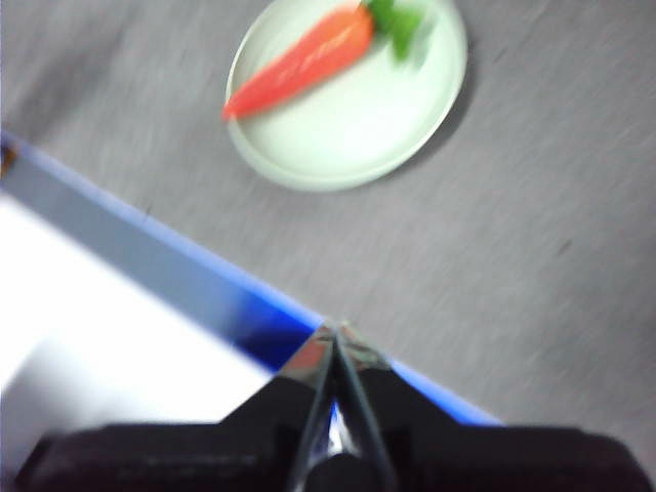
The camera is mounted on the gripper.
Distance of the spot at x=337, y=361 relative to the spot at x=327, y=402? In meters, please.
0.010m
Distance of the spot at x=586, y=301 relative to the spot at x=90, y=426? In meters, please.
0.387m
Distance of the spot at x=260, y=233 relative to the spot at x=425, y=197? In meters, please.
0.139m
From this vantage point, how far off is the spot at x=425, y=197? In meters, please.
0.363m
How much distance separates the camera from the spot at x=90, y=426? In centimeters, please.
37.3cm
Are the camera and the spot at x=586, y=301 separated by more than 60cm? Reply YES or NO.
NO
